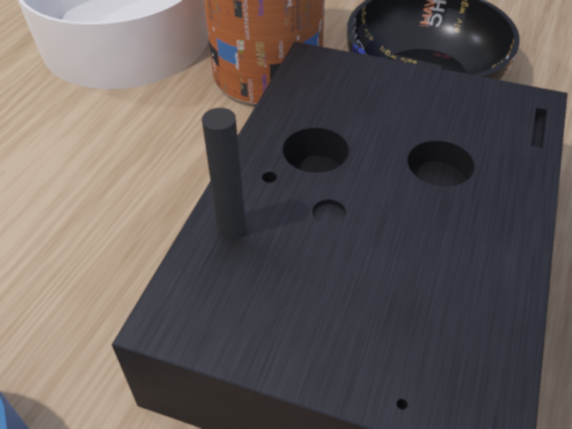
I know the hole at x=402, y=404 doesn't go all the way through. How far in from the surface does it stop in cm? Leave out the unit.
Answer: 0.7
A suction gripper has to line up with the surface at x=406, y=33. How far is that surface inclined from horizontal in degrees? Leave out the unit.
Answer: 37
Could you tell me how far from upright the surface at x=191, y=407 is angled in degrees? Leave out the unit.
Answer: 0
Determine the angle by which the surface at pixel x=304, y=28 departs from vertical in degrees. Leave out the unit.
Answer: 0
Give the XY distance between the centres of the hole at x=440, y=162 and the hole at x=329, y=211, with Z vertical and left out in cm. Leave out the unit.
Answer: 6.2
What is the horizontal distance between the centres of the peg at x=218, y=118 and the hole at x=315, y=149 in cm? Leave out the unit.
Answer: 6.2
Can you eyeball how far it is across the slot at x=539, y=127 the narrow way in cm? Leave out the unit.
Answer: 0.5
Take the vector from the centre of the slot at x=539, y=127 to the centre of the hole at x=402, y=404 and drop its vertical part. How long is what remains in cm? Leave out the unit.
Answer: 16.8
